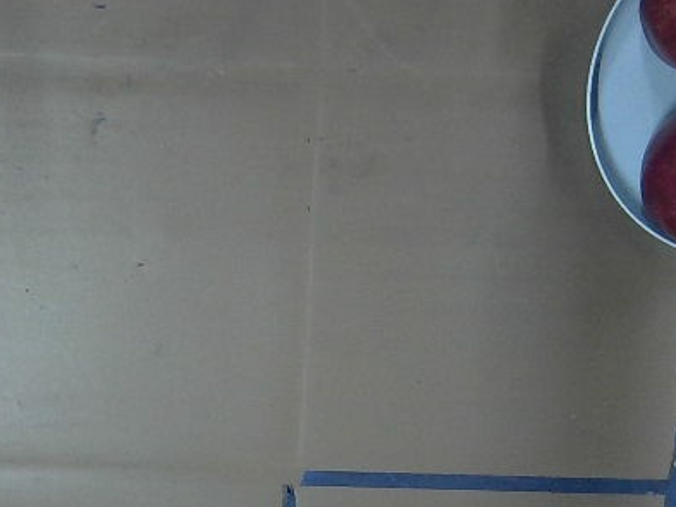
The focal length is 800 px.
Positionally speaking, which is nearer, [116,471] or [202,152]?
[202,152]

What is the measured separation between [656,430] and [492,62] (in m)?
0.244

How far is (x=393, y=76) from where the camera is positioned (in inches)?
17.42

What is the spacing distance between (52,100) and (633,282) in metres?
0.347

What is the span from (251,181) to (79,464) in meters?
0.200

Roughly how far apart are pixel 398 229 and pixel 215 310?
115 millimetres

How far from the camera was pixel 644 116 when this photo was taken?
455 mm

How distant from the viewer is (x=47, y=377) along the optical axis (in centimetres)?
45.4

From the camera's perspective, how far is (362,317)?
466 millimetres

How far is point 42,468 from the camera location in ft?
1.522

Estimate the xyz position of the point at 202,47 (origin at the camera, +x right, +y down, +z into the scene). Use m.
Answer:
(-0.074, -0.112, 0.429)

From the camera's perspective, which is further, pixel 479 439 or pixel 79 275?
pixel 479 439

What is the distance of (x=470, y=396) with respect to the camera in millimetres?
482

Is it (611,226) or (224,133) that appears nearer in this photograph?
(224,133)

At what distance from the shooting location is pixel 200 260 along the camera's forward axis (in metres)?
0.450

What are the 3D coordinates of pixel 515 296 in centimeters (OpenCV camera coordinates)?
(10.3, 2.5, 47.3)

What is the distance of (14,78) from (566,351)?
35.2 cm

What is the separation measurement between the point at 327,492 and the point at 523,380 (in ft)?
0.446

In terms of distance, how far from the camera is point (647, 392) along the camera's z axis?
49.3cm

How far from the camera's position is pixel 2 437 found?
1.503 ft

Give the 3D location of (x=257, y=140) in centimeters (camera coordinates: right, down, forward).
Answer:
(-4.5, -6.3, 44.1)
